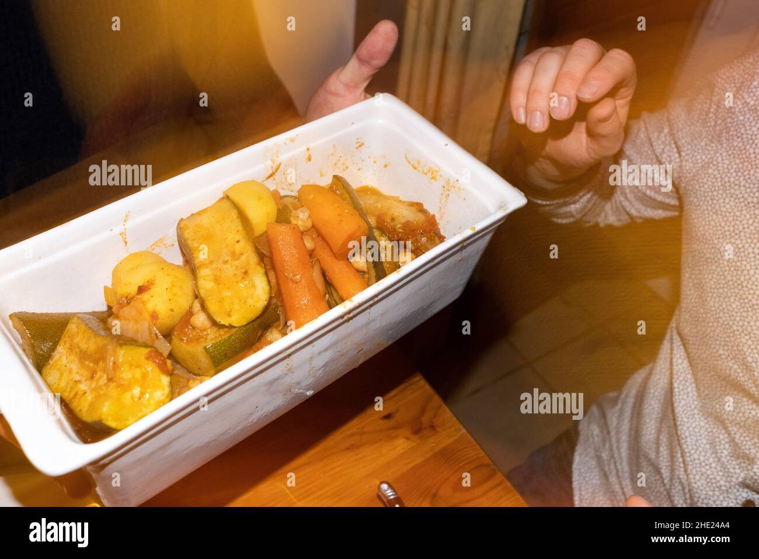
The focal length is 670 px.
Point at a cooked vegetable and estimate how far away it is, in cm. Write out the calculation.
Pixel: (106, 375)
Edge pixels: (55, 351), (167, 401)
Apparent size = sqrt((167 - 55)^2 + (401 - 351)^2) = 123 px
Physical size: about 7.3 cm
Distance = focal length * physical size / apparent size = 670 * 7.3 / 123 = 39.8 cm
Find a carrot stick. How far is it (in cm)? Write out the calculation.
Pixel: (295, 273)
Edge pixels: (278, 224), (309, 321)
Apparent size = sqrt((309 - 278)^2 + (321 - 224)^2) = 102 px
Physical size: about 7.2 cm
Distance = focal length * physical size / apparent size = 670 * 7.2 / 102 = 47.3 cm
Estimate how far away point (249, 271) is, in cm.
45.4
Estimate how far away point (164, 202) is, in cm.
48.0
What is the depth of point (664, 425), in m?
0.610
